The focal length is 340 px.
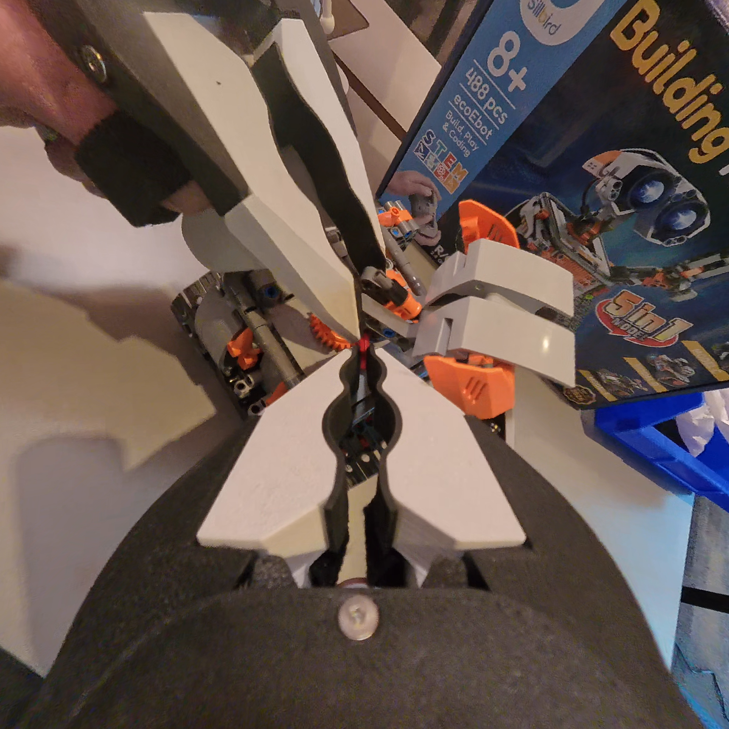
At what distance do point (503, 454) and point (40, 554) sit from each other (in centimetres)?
23.7

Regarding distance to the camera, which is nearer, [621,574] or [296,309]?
[621,574]

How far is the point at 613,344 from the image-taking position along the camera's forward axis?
302 mm

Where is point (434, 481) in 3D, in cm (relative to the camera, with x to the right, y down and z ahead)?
(1.5, 2.6, 7.4)

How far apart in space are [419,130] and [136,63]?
0.847ft

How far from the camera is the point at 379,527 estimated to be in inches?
9.59

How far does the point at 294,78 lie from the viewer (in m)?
0.118

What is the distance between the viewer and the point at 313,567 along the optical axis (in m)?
0.222

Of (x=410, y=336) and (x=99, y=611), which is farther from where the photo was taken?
(x=410, y=336)

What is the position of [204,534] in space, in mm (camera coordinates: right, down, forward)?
(-30, 32, 62)

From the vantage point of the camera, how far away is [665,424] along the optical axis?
17.16 inches

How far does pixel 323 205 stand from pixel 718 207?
237 millimetres

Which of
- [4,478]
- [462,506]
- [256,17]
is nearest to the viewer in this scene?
[462,506]

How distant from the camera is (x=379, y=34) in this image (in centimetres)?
45.1

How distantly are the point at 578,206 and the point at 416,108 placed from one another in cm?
28.5

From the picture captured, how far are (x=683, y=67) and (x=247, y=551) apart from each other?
0.290 metres

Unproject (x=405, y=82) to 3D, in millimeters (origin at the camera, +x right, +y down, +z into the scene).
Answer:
(51, -346, 443)

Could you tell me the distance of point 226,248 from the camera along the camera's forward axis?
0.130 meters

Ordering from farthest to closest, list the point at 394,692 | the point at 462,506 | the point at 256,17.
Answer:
the point at 256,17
the point at 462,506
the point at 394,692

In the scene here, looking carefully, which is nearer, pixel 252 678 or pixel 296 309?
pixel 252 678

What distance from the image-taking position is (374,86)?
0.415 meters

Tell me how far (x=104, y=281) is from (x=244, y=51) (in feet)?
0.581

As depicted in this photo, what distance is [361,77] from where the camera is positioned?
1.348ft
